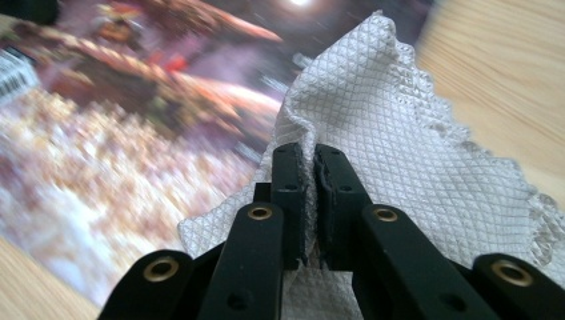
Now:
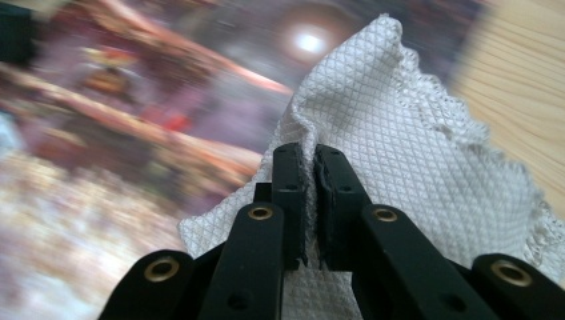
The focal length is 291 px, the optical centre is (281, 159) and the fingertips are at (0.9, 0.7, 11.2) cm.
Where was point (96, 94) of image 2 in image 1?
[108, 42]
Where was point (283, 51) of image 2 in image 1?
[276, 5]
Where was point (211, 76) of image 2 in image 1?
[211, 27]
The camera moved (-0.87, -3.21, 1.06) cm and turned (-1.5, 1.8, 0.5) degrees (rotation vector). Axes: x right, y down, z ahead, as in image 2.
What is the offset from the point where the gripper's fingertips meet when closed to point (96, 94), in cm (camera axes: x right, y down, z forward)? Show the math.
In image 1: (108, 42)
Lens distortion: small
With the camera's turn undone = (108, 42) rotated by (1.5, -1.8, -0.5) degrees = (92, 32)
Parallax in y = 32 - 94 = -62 px
Pixels from centre = 32 - 159 = -127 px
Depth = (focal length * move down - pixels from centre * move ahead) / parallax = (291 * (-3.21) - (-127) * 1.06) / (-62) = (-934.11 - (-134.62)) / (-62) = -799.49 / (-62) = 12.9 cm
Right of the camera = (x - centre x) * depth / focal length = (96 - 281) * 12.9 / 291 = -8.2 cm
Down from the camera = (y - centre y) * depth / focal length = (94 - 159) * 12.9 / 291 = -2.9 cm
From the fingertips = (right, down, depth) - fingertips = (-8.2, -2.9, 12.9) - (0.9, 0.7, 11.2) = (-9.1, -3.6, 1.7) cm
Between the fingers? no
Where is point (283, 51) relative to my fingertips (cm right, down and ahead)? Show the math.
In image 1: (276, 5)
Lens distortion: small
With the camera's turn undone = (276, 5) rotated by (1.5, -1.8, -0.5) degrees = (265, -5)
Parallax in y = -5 - 51 = -56 px
Pixels from centre = -5 - 159 = -164 px
Depth = (focal length * move down - pixels from centre * move ahead) / parallax = (291 * (-3.21) - (-164) * 1.06) / (-56) = (-934.11 - (-173.84)) / (-56) = -760.27 / (-56) = 13.6 cm
Right of the camera = (x - centre x) * depth / focal length = (283 - 281) * 13.6 / 291 = 0.1 cm
Down from the camera = (y - centre y) * depth / focal length = (51 - 159) * 13.6 / 291 = -5.0 cm
From the fingertips = (right, down, depth) - fingertips = (0.1, -5.0, 13.6) - (0.9, 0.7, 11.2) = (-0.8, -5.7, 2.4) cm
Between the fingers? no
